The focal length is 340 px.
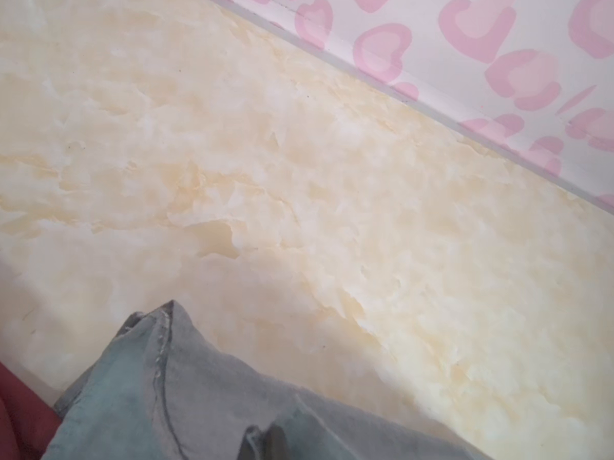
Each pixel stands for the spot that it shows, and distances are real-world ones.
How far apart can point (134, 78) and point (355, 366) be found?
0.901 feet

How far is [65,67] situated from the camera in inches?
10.04

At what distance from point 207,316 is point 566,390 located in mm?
306

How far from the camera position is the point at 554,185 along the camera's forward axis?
424 mm

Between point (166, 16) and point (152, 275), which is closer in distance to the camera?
point (152, 275)

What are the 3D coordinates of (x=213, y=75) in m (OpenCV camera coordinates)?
(-0.085, -0.129, 0.307)

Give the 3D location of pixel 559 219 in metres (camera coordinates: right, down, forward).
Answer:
(0.262, -0.009, 0.404)

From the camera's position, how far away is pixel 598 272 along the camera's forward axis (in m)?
0.391

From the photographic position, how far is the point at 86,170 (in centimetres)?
22.9

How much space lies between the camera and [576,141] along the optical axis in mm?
425

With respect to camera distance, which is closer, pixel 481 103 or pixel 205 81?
pixel 205 81

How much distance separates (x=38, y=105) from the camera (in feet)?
0.771

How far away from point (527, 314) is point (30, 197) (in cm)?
40.8

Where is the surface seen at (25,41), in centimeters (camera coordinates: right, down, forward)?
(-22.1, -13.9, 25.1)

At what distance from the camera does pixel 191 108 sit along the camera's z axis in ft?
0.933

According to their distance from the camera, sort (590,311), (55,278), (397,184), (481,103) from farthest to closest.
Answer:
(481,103) → (590,311) → (397,184) → (55,278)

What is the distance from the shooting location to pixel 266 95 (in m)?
0.321

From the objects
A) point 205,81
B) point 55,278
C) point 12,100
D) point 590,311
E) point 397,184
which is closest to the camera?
point 55,278

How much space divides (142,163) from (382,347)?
22.1cm

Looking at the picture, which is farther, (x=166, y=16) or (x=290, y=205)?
(x=166, y=16)

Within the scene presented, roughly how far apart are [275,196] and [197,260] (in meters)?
0.083

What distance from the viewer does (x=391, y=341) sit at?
0.883 ft

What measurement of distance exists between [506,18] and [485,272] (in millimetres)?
214
